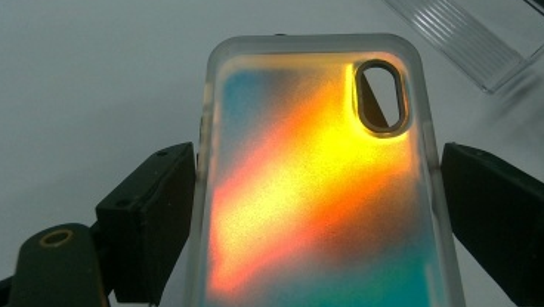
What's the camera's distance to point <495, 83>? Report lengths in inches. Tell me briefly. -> 11 inches from the camera.
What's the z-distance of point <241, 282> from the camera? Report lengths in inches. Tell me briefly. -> It's 3 inches away.
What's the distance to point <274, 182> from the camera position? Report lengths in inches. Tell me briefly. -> That's 3 inches.
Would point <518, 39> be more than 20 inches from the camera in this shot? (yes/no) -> no
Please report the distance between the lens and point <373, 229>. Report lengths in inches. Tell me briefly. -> Estimated at 3 inches.
